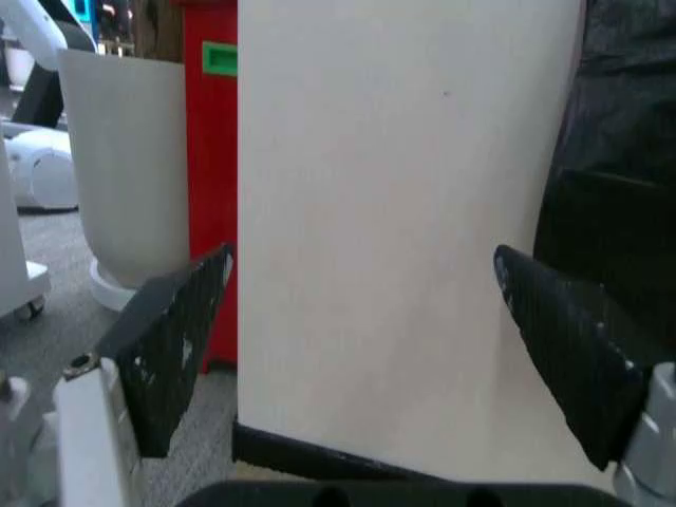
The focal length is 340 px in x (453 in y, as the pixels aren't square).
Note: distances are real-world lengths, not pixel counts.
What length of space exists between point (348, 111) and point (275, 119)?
10.2 cm

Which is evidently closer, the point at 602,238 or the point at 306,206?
the point at 602,238

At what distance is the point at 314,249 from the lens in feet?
1.637

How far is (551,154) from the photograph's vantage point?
1.346ft

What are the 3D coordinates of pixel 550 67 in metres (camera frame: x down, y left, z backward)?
(-0.164, -0.246, -0.391)

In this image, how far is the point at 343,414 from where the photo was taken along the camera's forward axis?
0.553m

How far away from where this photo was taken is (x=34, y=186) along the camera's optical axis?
5.014 ft

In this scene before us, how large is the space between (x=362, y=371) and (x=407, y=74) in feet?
1.061

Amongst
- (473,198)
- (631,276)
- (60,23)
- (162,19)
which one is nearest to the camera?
(631,276)

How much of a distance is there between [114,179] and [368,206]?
0.620 m

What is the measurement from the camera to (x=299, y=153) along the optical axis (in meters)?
0.472

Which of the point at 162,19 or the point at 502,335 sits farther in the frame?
the point at 162,19

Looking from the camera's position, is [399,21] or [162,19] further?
[162,19]

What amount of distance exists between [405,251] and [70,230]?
1.546m

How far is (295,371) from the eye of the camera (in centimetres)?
55.3

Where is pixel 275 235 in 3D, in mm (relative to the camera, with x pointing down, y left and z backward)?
(-24, 92, -506)

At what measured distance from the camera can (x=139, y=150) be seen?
2.450ft

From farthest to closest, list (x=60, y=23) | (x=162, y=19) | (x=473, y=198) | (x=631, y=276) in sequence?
1. (x=60, y=23)
2. (x=162, y=19)
3. (x=473, y=198)
4. (x=631, y=276)

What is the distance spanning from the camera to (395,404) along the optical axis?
0.530 m

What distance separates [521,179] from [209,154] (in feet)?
1.765

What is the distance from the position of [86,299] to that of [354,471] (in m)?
0.926

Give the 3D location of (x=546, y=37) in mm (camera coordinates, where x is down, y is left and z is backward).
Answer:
(-187, -238, -385)

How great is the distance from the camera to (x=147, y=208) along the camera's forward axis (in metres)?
0.783
